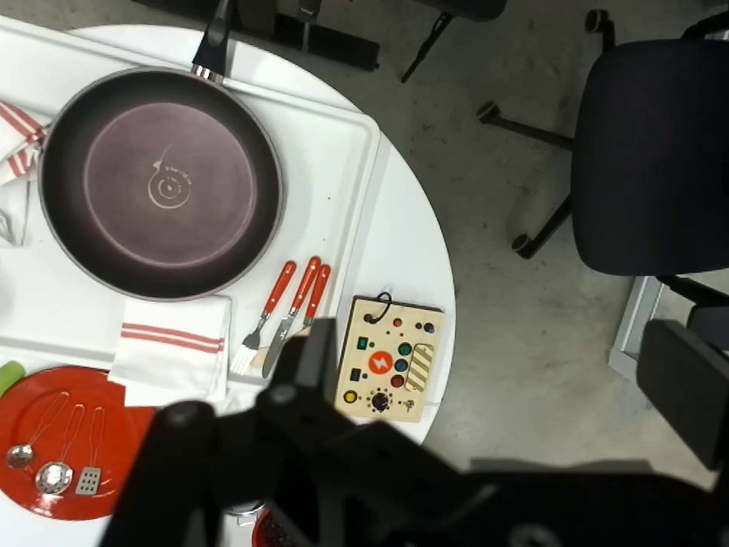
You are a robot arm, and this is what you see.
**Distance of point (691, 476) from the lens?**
188.5 cm.

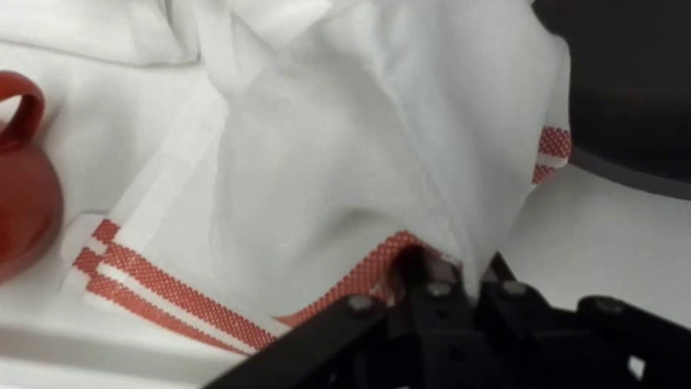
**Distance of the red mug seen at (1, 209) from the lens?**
20.3 cm.

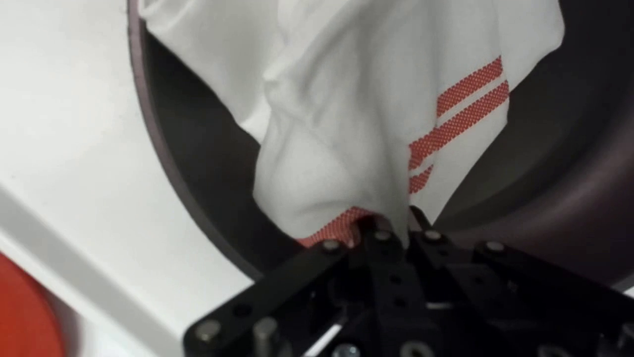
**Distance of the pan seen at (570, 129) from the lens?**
21.3 cm.

